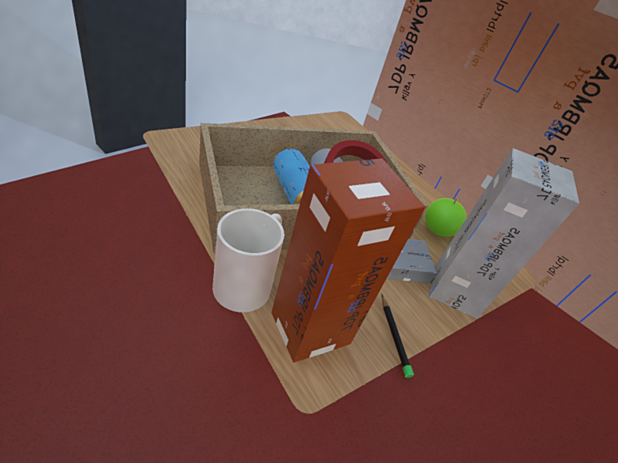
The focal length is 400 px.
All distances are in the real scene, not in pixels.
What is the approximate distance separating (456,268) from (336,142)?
30.7 cm

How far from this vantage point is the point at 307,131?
2.149ft

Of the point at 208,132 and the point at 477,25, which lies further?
the point at 477,25

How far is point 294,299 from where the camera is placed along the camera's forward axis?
403mm

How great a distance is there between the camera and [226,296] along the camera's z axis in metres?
0.45

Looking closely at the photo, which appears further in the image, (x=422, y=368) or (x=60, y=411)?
(x=422, y=368)

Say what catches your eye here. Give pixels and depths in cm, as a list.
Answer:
- mug (246, 270): 41.5 cm
- pencil (397, 339): 47.5 cm
- box (341, 252): 31.7 cm

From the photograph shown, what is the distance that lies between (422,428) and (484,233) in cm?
22.5

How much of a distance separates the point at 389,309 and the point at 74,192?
453 mm

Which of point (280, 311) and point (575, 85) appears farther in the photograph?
point (575, 85)

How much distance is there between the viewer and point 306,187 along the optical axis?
342 millimetres

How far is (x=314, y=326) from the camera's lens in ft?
1.29

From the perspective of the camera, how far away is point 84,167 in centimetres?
58.8

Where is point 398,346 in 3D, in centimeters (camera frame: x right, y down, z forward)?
(10.6, 13.6, 47.1)

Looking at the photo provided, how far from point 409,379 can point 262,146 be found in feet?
1.35

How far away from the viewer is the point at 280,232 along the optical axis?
43.8cm

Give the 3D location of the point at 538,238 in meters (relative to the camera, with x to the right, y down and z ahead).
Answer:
(0.253, 0.008, 0.438)

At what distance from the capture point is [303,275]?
0.37 metres
